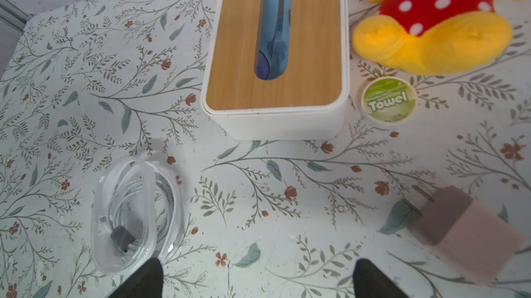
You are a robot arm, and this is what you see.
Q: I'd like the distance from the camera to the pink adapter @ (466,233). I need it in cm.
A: Roughly 14.6 centimetres.
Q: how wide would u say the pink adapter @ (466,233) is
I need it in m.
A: 0.044 metres or so.
